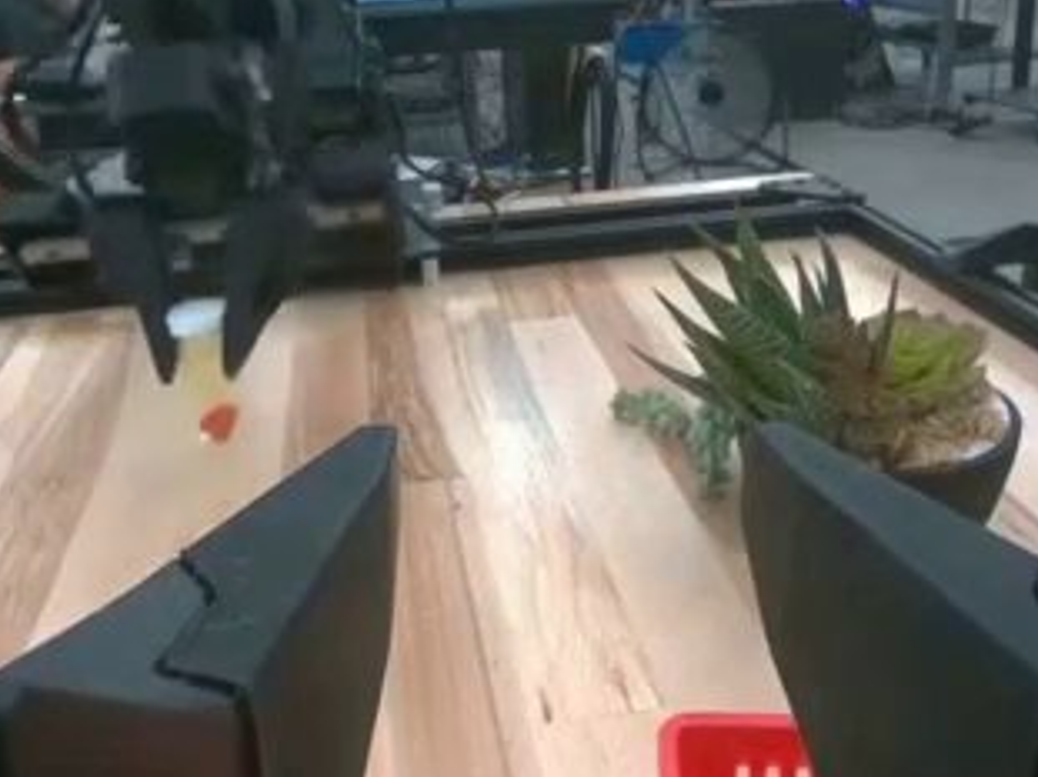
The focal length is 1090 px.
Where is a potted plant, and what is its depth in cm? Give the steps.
Pixel: (872, 378)
Edge pixels: (679, 326), (1005, 478)
Apparent size = √((1005 - 679)² + (478 - 326)²) = 360 px
Real size ≈ 12.8 cm
Distance = focal length × real size / apparent size = 1090 × 12.8 / 360 = 38.8 cm
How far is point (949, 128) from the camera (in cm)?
420.9
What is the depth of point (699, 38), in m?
3.809
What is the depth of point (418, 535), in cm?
46.1
